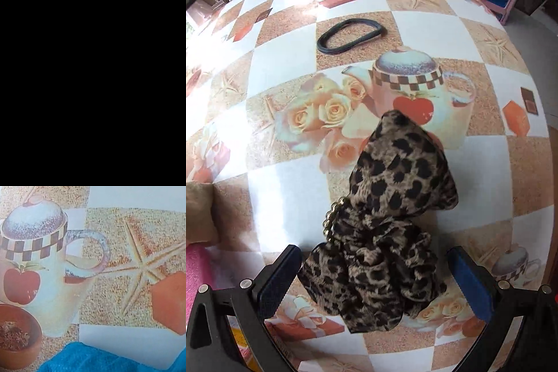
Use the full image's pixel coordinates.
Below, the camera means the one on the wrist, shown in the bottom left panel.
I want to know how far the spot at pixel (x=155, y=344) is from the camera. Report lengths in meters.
0.095 m
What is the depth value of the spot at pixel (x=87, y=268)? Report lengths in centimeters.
10.5 cm
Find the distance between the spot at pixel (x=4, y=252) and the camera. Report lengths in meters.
0.118 m
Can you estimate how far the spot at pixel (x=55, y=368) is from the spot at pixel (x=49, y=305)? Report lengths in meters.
0.039 m
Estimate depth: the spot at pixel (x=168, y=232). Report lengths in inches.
3.9 in
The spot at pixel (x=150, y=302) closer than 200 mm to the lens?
yes
